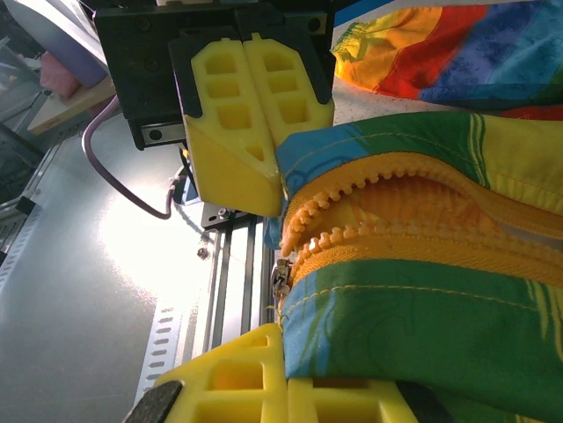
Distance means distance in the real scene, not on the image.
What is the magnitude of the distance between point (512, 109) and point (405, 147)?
295 mm

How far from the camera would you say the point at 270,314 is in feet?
1.003

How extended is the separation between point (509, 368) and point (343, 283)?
3.4 centimetres

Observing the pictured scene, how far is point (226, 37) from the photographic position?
0.129m

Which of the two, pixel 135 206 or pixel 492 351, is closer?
pixel 492 351

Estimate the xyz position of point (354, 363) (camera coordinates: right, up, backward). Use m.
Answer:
(0.013, -0.027, -0.062)

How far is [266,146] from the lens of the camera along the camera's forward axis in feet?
0.349

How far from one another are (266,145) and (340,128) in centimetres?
2.4

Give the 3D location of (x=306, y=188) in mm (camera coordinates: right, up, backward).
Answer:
(6, 7, -89)

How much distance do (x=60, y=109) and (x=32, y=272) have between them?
17.53 inches

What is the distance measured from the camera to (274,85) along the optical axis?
121 mm

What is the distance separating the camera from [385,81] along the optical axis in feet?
1.356

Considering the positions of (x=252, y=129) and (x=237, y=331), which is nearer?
(x=252, y=129)

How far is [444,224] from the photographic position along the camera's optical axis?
74 mm

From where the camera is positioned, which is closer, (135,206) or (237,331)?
(237,331)

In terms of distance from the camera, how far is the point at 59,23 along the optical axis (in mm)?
341

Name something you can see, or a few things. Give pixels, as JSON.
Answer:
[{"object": "small metal slider", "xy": [281, 278]}]

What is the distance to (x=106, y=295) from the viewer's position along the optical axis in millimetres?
418
